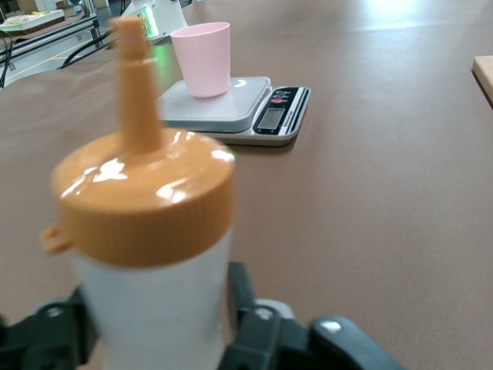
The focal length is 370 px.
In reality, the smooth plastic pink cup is six centimetres wide.
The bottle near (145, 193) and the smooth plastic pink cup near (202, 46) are thirty-seven centimetres apart.
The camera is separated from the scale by forty-four centimetres.
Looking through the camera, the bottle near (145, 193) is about nine centimetres away.
